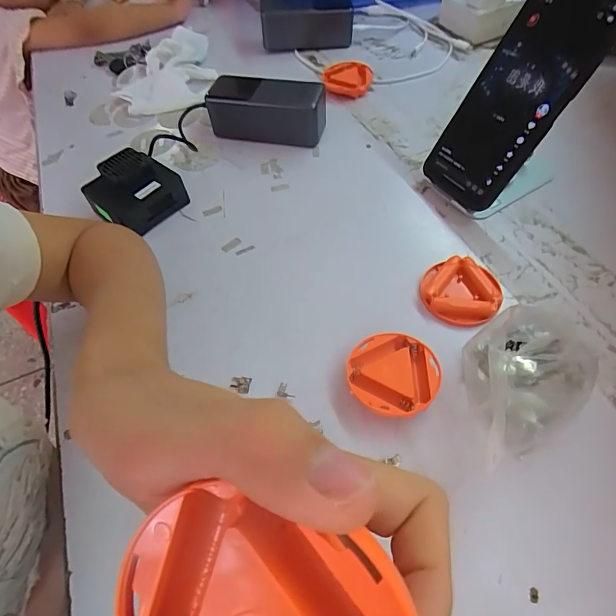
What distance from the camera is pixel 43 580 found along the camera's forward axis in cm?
29.6

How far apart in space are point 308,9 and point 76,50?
1.173ft

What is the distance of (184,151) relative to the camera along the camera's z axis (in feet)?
1.51

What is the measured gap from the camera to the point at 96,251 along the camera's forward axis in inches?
10.74

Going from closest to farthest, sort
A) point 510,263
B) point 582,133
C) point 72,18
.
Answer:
point 510,263 < point 582,133 < point 72,18

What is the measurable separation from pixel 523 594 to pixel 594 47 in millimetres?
386

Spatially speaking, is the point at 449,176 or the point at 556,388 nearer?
the point at 556,388

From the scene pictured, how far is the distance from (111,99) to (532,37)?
1.651 ft

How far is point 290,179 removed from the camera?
43.1cm

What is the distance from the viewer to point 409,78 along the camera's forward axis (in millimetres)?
538

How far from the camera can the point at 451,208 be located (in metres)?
0.39

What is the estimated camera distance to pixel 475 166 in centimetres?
36.6

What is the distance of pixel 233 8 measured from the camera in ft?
2.23

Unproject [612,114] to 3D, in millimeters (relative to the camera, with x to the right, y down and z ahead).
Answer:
(345, -219, 449)

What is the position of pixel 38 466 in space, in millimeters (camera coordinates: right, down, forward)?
(-181, 106, 266)

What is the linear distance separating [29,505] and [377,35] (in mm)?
681

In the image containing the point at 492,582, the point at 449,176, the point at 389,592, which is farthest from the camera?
the point at 449,176

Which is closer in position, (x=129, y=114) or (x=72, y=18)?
(x=129, y=114)

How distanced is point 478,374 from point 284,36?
21.05 inches

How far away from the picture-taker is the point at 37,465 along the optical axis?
0.26m

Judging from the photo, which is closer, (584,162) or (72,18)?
(584,162)

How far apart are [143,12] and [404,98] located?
471mm

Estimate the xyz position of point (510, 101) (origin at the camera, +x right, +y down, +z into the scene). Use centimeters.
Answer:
(17.5, -17.8, 34.2)
